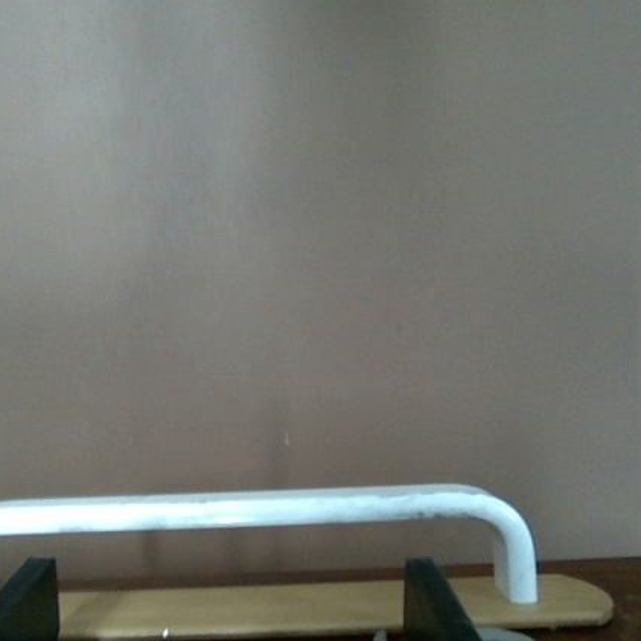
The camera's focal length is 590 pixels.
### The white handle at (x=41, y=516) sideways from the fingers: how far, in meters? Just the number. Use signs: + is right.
-0.060

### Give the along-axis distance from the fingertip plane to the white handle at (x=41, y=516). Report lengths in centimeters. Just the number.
2.1

